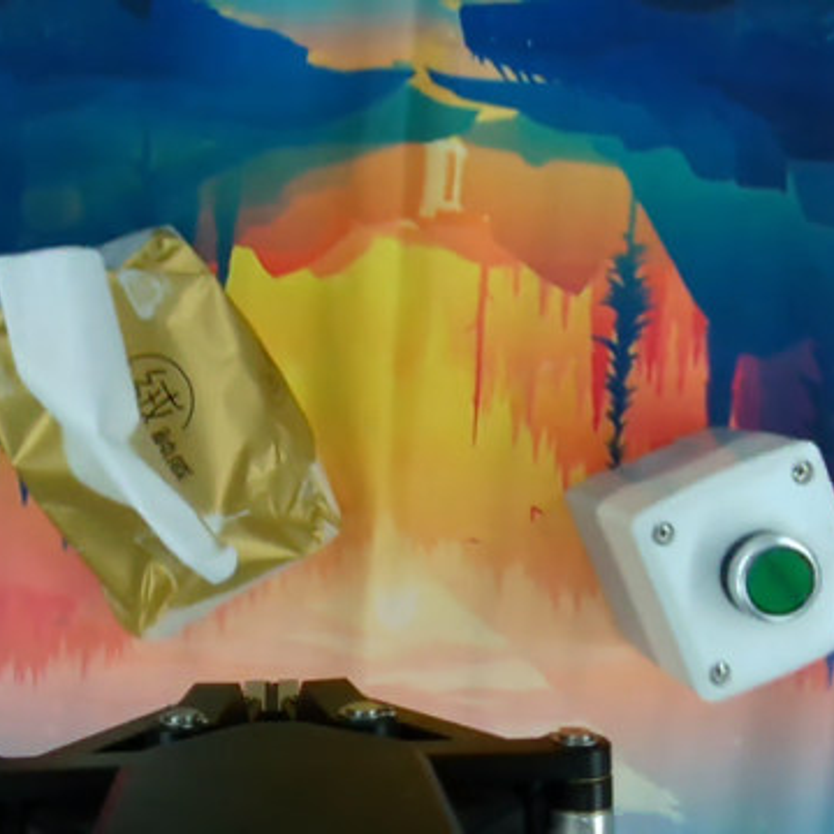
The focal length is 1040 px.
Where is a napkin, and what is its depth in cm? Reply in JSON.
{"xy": [82, 367], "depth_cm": 32.6}
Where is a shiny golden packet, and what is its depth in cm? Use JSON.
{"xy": [205, 473], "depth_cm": 35.6}
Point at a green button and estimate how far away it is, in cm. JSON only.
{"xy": [781, 580], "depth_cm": 34.7}
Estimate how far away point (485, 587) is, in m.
0.427
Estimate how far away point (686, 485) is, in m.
0.361
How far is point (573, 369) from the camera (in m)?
0.422
